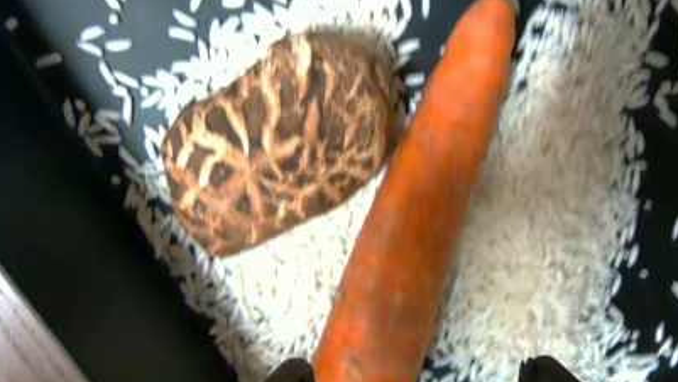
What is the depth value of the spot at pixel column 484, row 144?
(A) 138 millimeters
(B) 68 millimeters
A
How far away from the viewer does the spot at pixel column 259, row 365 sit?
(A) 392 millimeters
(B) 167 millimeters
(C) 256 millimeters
B
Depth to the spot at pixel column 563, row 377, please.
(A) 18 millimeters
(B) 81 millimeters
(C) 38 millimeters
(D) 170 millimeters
B
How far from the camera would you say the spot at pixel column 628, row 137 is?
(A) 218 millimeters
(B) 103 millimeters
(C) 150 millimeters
C
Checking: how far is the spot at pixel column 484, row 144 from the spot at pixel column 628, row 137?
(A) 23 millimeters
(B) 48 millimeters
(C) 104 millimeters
B
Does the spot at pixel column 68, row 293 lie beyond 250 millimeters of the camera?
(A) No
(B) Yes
A
